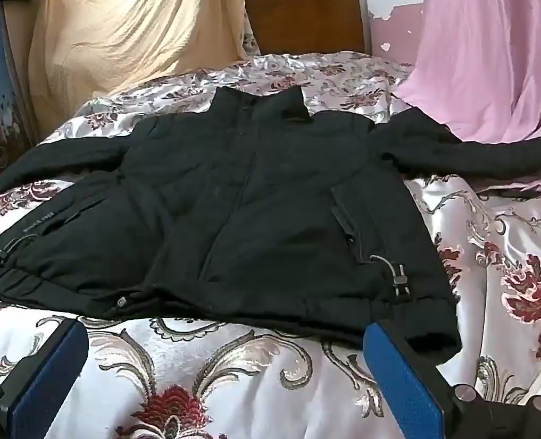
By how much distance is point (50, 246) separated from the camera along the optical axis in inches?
11.15

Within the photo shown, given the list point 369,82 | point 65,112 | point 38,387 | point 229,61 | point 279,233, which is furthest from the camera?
point 229,61

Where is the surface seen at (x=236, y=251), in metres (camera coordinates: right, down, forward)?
(-0.031, 0.029, 0.301)

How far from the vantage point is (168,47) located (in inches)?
53.32

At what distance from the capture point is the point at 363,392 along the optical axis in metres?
0.17

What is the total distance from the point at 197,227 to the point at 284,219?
103 mm

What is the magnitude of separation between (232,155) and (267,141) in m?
0.08

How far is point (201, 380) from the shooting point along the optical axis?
0.567 feet

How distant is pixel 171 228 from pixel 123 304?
0.15m

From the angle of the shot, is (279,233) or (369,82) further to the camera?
(369,82)

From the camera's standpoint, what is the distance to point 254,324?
208 millimetres

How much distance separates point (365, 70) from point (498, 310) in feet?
4.37

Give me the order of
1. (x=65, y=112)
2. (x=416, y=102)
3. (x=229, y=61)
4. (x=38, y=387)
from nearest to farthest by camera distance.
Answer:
(x=38, y=387) → (x=416, y=102) → (x=65, y=112) → (x=229, y=61)

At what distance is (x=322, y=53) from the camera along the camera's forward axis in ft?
5.82

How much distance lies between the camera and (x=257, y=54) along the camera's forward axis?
1.76 metres

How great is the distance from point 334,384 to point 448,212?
0.943ft

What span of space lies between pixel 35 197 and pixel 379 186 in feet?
1.82

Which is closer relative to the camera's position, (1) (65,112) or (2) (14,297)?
(2) (14,297)

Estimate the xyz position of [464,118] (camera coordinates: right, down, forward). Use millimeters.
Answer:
(526, -266, 738)

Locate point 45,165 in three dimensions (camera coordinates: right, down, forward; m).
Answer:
(-0.433, -0.110, 0.524)

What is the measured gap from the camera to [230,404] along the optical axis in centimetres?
16.3

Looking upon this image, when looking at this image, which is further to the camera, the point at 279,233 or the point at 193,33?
the point at 193,33

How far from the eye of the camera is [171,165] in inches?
21.74
